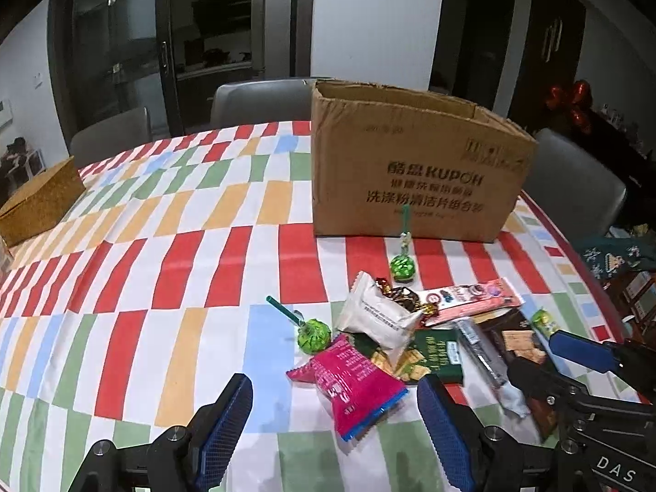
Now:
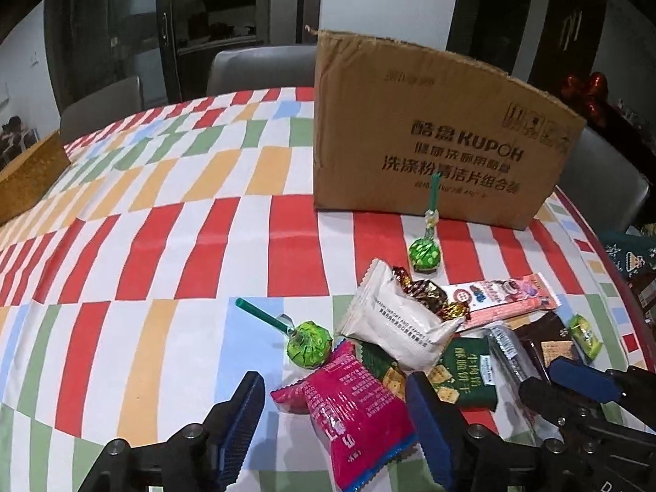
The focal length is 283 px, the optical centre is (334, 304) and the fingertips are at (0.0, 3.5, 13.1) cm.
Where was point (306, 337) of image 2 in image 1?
[312, 329]
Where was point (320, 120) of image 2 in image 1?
[316, 167]
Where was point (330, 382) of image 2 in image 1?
[330, 358]
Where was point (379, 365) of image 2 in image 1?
[366, 348]
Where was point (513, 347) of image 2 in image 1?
[475, 335]
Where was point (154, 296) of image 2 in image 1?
[186, 305]
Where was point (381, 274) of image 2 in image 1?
[365, 282]
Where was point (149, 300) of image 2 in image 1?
[182, 308]
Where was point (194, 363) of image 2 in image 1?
[223, 355]
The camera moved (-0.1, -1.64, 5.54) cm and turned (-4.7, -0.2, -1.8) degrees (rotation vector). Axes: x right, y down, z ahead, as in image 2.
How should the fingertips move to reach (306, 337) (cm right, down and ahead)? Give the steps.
Same point in image 1: (312, 329)
Lens distortion: small
Without the rotation = (312, 329) rotated by (4.7, 0.2, 1.8) degrees = (313, 305)
Shift in y = 305 - 337 = -32 px
Pixels from centre = 305 - 304 = 1 px
Depth = (focal length * move down - pixels from centre * move ahead) / shift = (283 * (-1.64) - 1 * 5.54) / (-32) = (-464.12 - 5.54) / (-32) = -469.66 / (-32) = 14.7 cm
Right of the camera = (x - centre x) * depth / focal length = (306 - 334) * 14.7 / 283 = -1.5 cm
Down from the camera = (y - centre y) * depth / focal length = (337 - 304) * 14.7 / 283 = 1.7 cm
Offset = (right, down, depth) - fingertips = (-1.5, 1.7, 14.7) - (0.0, 3.5, 13.1) = (-1.5, -1.8, 1.6) cm
Is that point where the fingertips would close? no
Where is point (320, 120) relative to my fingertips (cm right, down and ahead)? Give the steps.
Same point in image 1: (316, 167)
Lens distortion: too large to triangulate
Depth by eye ≈ 16.4 cm
Right of the camera ≈ -1.0 cm
Down from the camera ≈ -12.6 cm
Offset = (right, down, depth) - fingertips = (-1.0, -12.6, 16.4) - (0.0, 3.5, 13.1) = (-1.0, -16.1, 3.3) cm
Is that point where the fingertips would close? no
